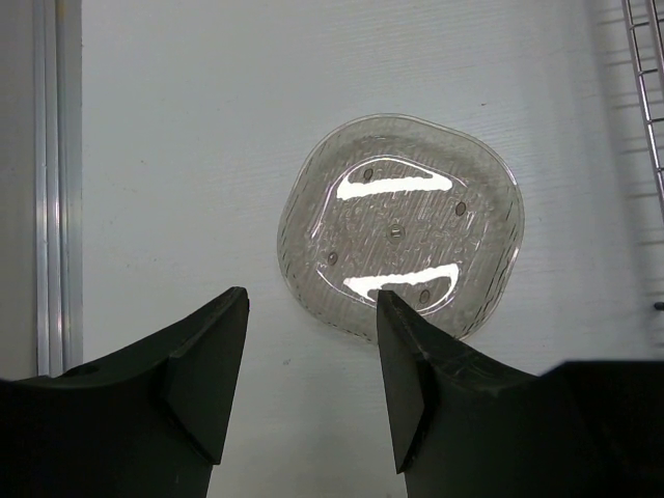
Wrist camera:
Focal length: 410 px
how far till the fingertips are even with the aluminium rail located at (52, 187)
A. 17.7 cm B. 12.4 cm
A. 17.7 cm

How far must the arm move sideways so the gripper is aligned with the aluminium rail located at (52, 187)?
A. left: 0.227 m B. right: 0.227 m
A. left: 0.227 m

